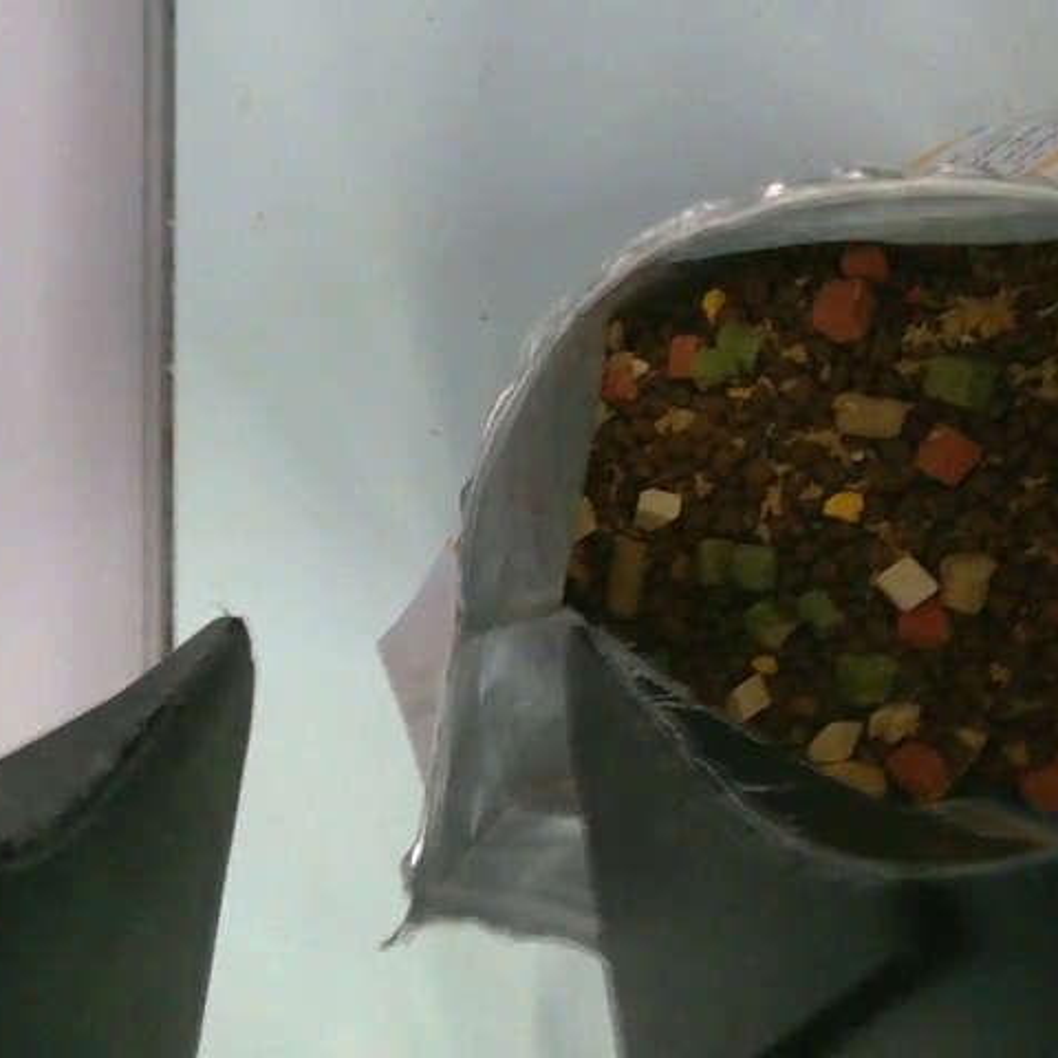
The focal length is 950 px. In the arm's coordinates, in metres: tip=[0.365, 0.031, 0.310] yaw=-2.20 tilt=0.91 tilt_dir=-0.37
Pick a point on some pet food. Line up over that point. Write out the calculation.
Pet food: at (973, 508)
Spot straight below the gripper: (426, 632)
Gap right in the picture ≈ 0.112 m
Gap up in the picture ≈ 0.021 m
Picture right, in the arm's axes = (cos(yaw), sin(yaw)) = (cos(-2.20), sin(-2.20)) = (-0.589, -0.808)
Picture up, in the arm's axes = (-sin(yaw), cos(yaw)) = (0.808, -0.589)
Move = gap right * picture right + gap up * picture up = 0.112 * (-0.589, -0.808) + 0.021 * (0.808, -0.589) = (-0.049, -0.103) m
Goal = tip + move = (0.365, 0.031) + (-0.049, -0.103) = (0.316, -0.072) m
Distance to move = sqrt((-0.049)^2 + (-0.103)^2) = 0.114 m
Lined up before moving (within 0.02 m)? 0.114 >= 0.02, so no
